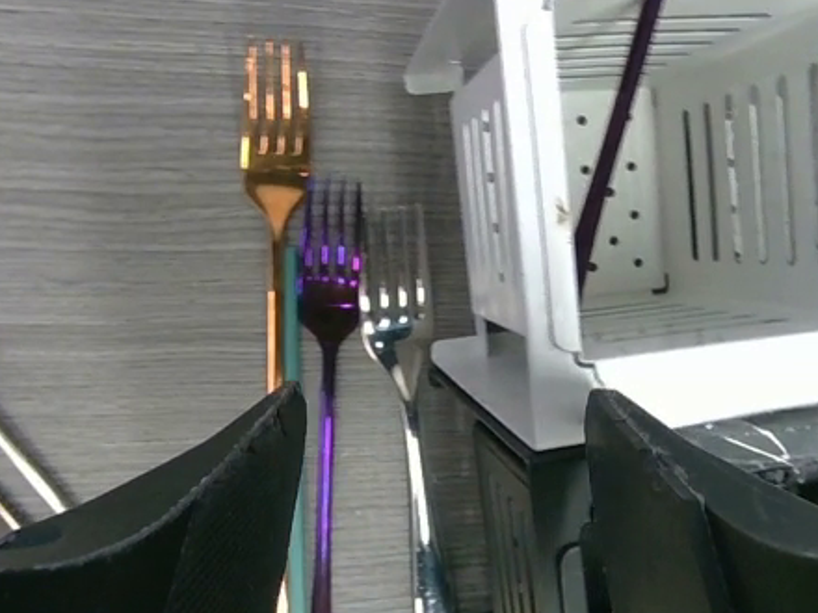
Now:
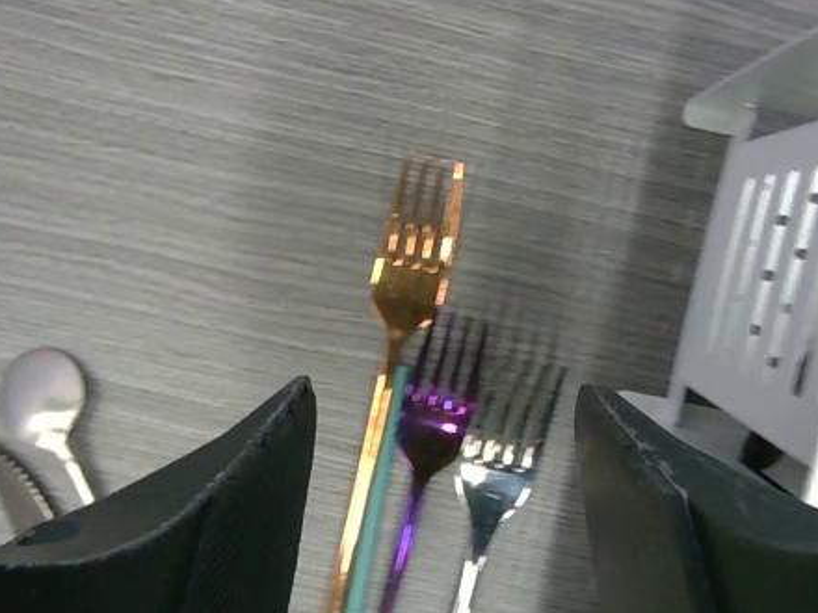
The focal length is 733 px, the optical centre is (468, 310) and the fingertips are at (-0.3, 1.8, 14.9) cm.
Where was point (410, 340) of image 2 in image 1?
[290, 223]
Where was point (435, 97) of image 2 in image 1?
out of view
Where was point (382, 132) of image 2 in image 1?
[220, 34]
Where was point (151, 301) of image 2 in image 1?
[23, 236]
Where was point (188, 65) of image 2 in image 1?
out of view
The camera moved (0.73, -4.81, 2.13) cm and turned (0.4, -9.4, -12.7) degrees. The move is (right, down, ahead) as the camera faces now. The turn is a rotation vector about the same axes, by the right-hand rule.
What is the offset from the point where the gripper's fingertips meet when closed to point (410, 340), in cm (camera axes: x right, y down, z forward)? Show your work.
Same point in image 1: (290, 223)
Lens distortion: small
Without the rotation = (290, 223) rotated by (-0.4, 9.4, 12.7) degrees = (435, 207)
Parallax in y = 207 - 340 = -133 px
Pixels from centre = 207 - 310 = -103 px
Depth = (focal length × move down - pixels from centre × move ahead) / parallax = (733 × (-4.81) - (-103) × 2.13) / (-133) = (-3525.73 - (-219.39)) / (-133) = -3306.34 / (-133) = 24.9 cm
Right of the camera = (x - centre x) × depth / focal length = (410 - 468) × 24.9 / 733 = -2.0 cm
Down from the camera = (y - centre y) × depth / focal length = (340 - 310) × 24.9 / 733 = 1.0 cm
From the fingertips = (right, down, depth) - fingertips = (-2.0, 1.0, 24.9) - (-0.3, 1.8, 14.9) = (-1.7, -0.8, 10.0) cm
Between the fingers? no
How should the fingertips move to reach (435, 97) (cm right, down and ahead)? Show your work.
Same point in image 1: out of view, so can't triangulate
Depth by eye ≈ 24.0 cm
Right of the camera = (x - centre x) × depth / focal length = (435 - 468) × 24.0 / 733 = -1.1 cm
Down from the camera = (y - centre y) × depth / focal length = (97 - 310) × 24.0 / 733 = -7.0 cm
From the fingertips = (right, down, depth) - fingertips = (-1.1, -7.0, 24.0) - (-0.3, 1.8, 14.9) = (-0.8, -8.8, 9.1) cm
Between the fingers? no
